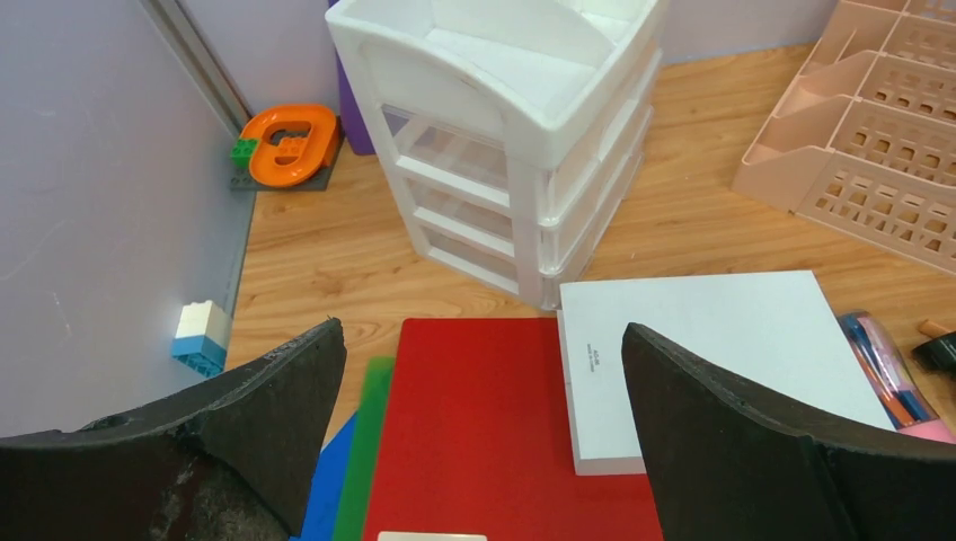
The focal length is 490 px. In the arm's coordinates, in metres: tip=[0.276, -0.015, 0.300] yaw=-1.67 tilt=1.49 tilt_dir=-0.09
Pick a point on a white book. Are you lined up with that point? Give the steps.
White book: at (751, 320)
Going straight down, the gripper lands at: (526, 494)
Offset right in the image ≈ 0.191 m
Offset up in the image ≈ 0.123 m
Image right, in the arm's axes = (cos(yaw), sin(yaw)) = (cos(-1.67), sin(-1.67)) = (-0.099, -0.995)
Image up, in the arm's axes = (-sin(yaw), cos(yaw)) = (0.995, -0.099)
Move = offset right · image right + offset up · image up = 0.191 · (-0.099, -0.995) + 0.123 · (0.995, -0.099) = (0.103, -0.202) m
New position = tip + move = (0.276, -0.015) + (0.103, -0.202) = (0.379, -0.217) m
Length of the move = √(0.103² + (-0.202)²) = 0.227 m
Lined up (within 0.02 m)? 0.227 ≥ 0.02, so no
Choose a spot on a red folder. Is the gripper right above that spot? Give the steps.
Red folder: at (476, 476)
Going straight down, the gripper lands at: (526, 494)
Offset right in the image ≈ -0.039 m
Offset up in the image ≈ 0.014 m
Image right, in the arm's axes = (cos(yaw), sin(yaw)) = (cos(-1.67), sin(-1.67)) = (-0.099, -0.995)
Image up, in the arm's axes = (-sin(yaw), cos(yaw)) = (0.995, -0.099)
Move = offset right · image right + offset up · image up = -0.039 · (-0.099, -0.995) + 0.014 · (0.995, -0.099) = (0.018, 0.037) m
New position = tip + move = (0.276, -0.015) + (0.018, 0.037) = (0.294, 0.022) m
Length of the move = √(0.018² + 0.037²) = 0.041 m
Lined up (within 0.02 m)? 0.041 ≥ 0.02, so no
